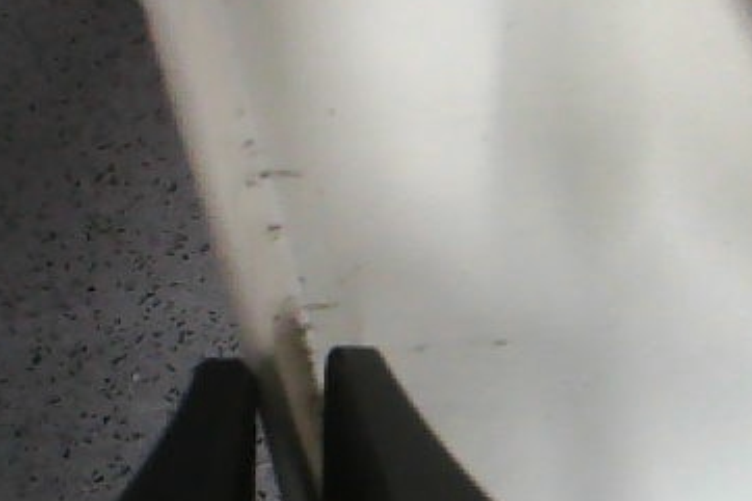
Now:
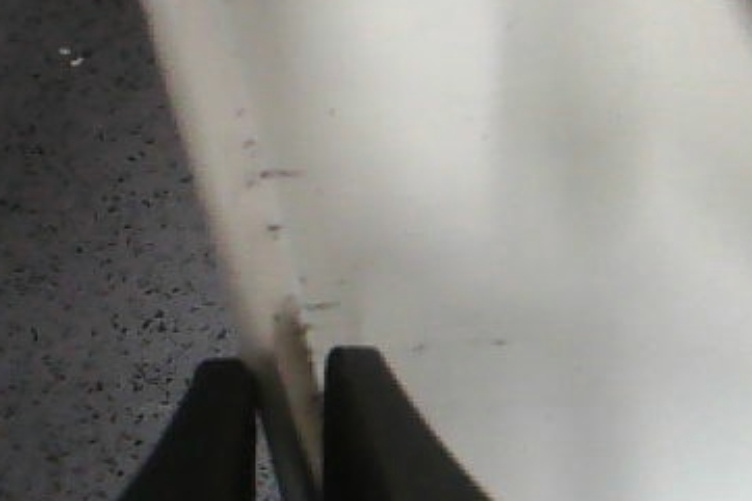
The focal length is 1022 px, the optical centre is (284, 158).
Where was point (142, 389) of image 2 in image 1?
[94, 241]
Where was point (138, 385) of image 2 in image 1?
[90, 237]
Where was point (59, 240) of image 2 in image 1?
[13, 100]
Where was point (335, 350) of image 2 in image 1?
on the gripper
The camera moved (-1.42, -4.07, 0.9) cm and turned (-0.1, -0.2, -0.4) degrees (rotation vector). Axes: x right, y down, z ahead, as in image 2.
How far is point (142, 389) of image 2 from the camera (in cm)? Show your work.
In image 1: (94, 241)
Lens distortion: small
Corrected for the turn = (94, 241) rotated by (0.1, 0.2, 0.4) degrees = (97, 238)
Disparity in y = 238 - 389 = -151 px
Pixels from centre = 238 - 158 = 80 px
Depth = (focal length · move down - pixels from centre · move ahead) / disparity = (1022 · (-4.07) - 80 · 0.9) / (-151) = (-4159.54 - 72) / (-151) = -4231.54 / (-151) = 28.0 cm
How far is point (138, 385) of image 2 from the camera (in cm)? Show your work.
In image 1: (90, 237)
Lens distortion: small
Corrected for the turn = (90, 237) rotated by (0.1, 0.2, 0.4) degrees = (93, 234)
Disparity in y = 234 - 385 = -151 px
Pixels from centre = 234 - 158 = 76 px
Depth = (focal length · move down - pixels from centre · move ahead) / disparity = (1022 · (-4.07) - 76 · 0.9) / (-151) = (-4159.54 - 68.4) / (-151) = -4227.94 / (-151) = 28.0 cm
